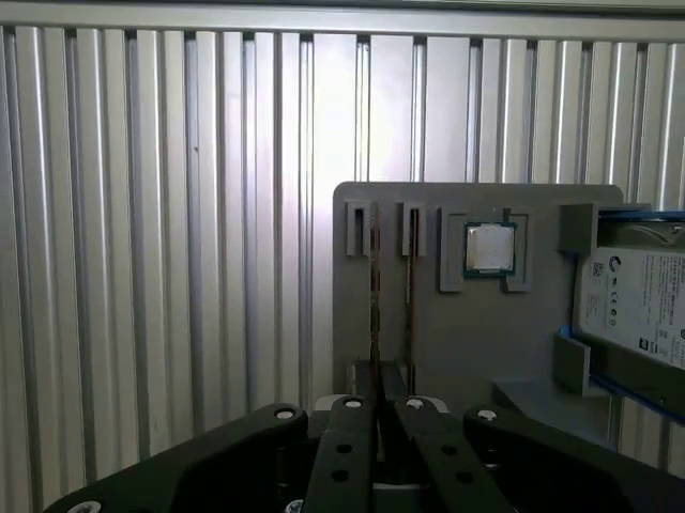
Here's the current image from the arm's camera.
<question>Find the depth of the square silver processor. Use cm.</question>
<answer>roughly 28.5 centimeters</answer>
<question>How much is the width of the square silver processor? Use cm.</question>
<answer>roughly 3.2 centimeters</answer>
